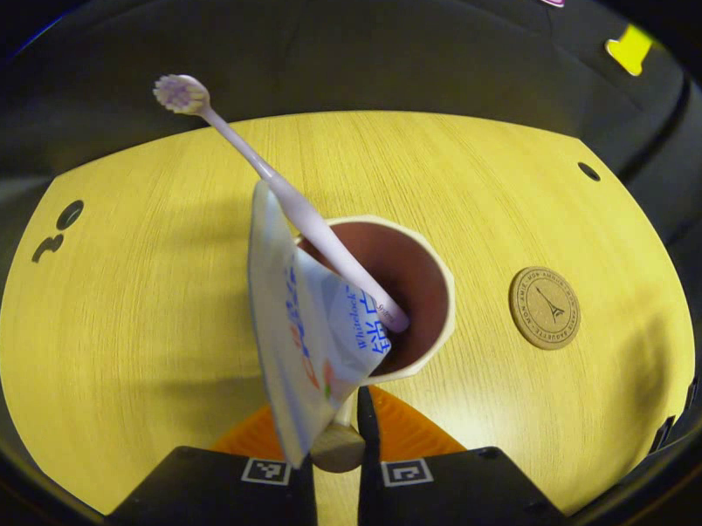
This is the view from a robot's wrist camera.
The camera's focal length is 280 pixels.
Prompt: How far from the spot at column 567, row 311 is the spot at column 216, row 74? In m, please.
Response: 0.471

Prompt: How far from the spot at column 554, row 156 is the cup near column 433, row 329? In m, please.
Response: 0.475

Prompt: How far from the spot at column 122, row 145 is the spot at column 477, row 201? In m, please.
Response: 0.490

